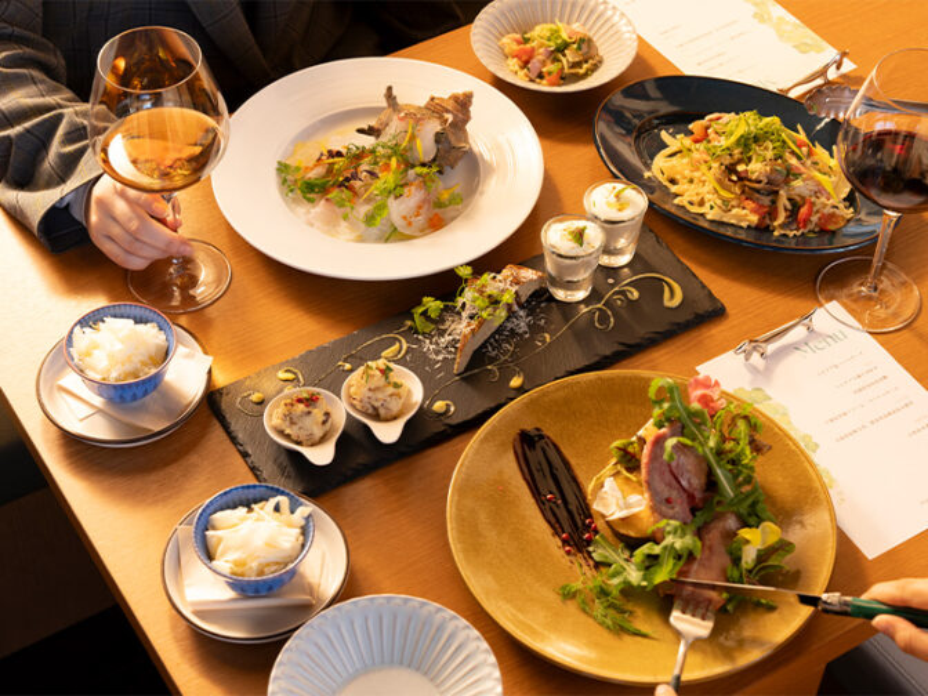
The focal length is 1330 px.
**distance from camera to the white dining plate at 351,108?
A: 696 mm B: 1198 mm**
B

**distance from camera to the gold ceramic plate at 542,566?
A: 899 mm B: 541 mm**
A

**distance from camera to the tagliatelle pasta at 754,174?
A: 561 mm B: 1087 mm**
B

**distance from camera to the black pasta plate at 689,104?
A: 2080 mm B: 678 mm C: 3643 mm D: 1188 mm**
D

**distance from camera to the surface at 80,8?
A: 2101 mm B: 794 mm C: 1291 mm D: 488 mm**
C

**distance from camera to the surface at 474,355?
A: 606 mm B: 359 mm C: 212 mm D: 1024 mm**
D

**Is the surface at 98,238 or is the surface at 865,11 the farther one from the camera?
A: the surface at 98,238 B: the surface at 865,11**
B

